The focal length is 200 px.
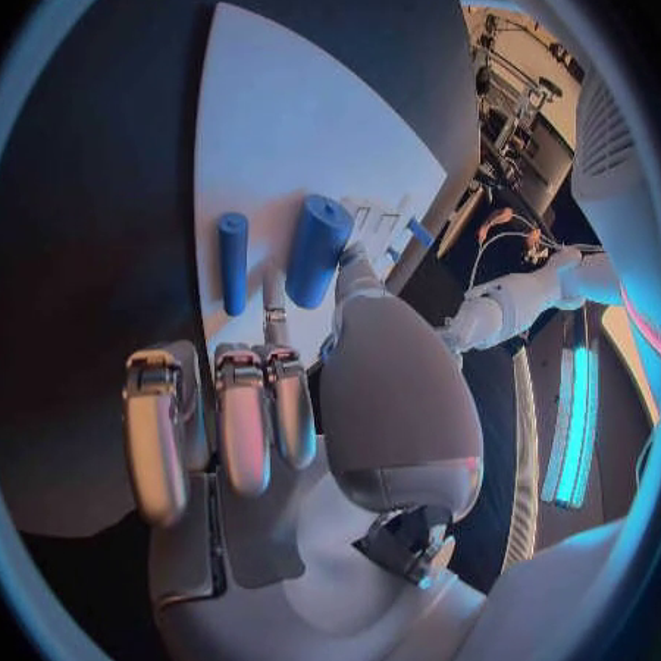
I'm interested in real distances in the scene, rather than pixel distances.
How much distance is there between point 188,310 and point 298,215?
8.6 cm

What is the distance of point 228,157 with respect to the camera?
64mm

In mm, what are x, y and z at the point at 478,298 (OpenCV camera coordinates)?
(327, -53, 367)

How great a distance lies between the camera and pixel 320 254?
117 mm

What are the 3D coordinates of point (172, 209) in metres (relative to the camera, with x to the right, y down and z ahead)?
(-0.067, -0.042, 0.061)

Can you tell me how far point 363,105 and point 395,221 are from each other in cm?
11.0

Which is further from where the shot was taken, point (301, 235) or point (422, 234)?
point (422, 234)

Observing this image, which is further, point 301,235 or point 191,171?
point 301,235

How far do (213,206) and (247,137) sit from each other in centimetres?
3.0

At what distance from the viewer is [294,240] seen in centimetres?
12.7

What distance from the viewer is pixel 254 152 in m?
0.071

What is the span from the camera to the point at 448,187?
34.0 centimetres

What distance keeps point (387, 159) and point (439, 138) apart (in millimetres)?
121

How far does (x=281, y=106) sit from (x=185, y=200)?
5.5cm

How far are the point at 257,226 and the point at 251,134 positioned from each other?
44 mm

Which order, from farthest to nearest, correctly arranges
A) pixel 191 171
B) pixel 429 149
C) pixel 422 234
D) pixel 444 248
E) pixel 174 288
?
1. pixel 444 248
2. pixel 422 234
3. pixel 429 149
4. pixel 174 288
5. pixel 191 171

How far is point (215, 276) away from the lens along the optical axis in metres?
0.100

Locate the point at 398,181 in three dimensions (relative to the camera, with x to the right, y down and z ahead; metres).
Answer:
(0.073, -0.124, 0.178)

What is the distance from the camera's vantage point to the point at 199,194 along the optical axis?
0.065 m

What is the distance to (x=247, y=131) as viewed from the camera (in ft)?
0.205

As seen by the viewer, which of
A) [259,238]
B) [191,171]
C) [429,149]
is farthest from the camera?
[429,149]

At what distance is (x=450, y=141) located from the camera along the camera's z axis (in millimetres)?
204

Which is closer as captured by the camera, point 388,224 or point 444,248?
point 388,224
